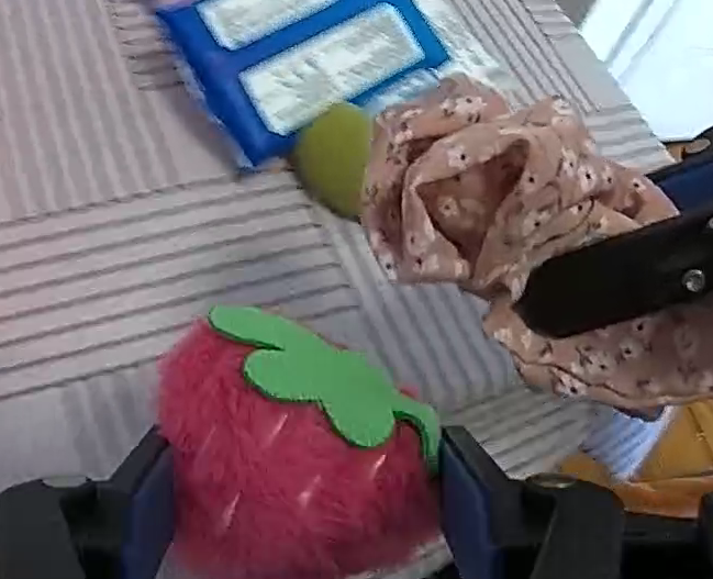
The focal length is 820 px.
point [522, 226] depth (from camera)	18.8 cm
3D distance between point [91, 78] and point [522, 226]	26.5 cm
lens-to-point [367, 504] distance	13.9 cm
